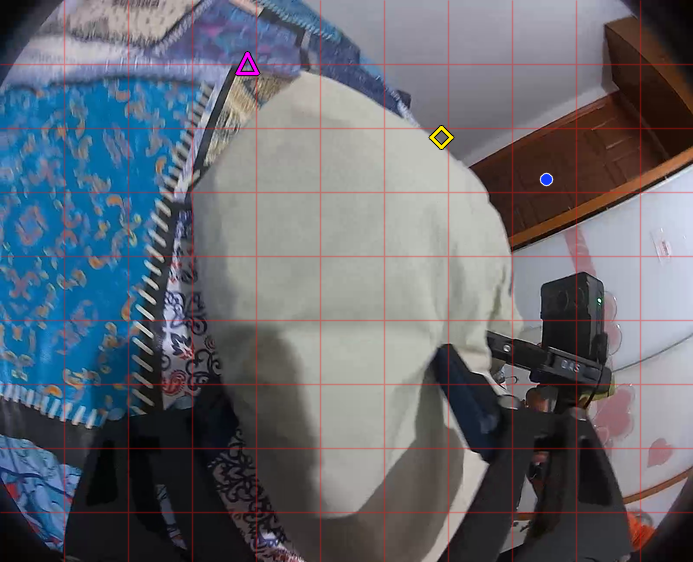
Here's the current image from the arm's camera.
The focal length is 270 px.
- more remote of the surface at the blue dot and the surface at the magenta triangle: The surface at the blue dot
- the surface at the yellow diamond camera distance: 1.66 m
